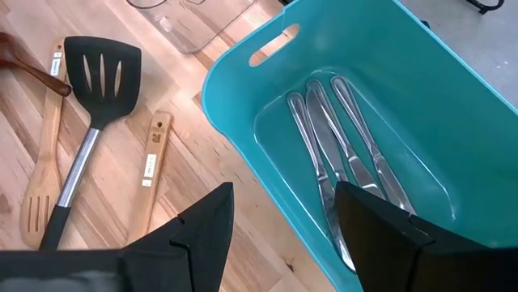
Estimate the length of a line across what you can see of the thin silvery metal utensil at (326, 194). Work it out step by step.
Physical size ≈ 21.7 cm
Edge pixels: (293, 92), (351, 269)
Apparent size = √((351 - 293)² + (269 - 92)²) = 186 px
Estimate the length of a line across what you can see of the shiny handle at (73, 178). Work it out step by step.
Physical size ≈ 10.6 cm
Edge pixels: (62, 206), (94, 129)
Apparent size = √((94 - 62)² + (206 - 129)²) = 83 px
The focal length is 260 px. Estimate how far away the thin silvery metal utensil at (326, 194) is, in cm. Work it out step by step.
Distance = focal length × physical size / apparent size = 260 × 21.7 / 186 = 30.3 cm
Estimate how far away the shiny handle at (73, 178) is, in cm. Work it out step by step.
Distance = focal length × physical size / apparent size = 260 × 10.6 / 83 = 33.2 cm
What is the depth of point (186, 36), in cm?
37.8
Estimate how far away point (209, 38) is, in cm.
37.3
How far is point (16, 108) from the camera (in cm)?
39.0
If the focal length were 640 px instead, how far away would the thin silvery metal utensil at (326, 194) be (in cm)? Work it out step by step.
Distance = focal length × physical size / apparent size = 640 × 21.7 / 186 = 74.7 cm
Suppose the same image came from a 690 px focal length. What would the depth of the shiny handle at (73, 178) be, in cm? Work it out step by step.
Distance = focal length × physical size / apparent size = 690 × 10.6 / 83 = 88.1 cm
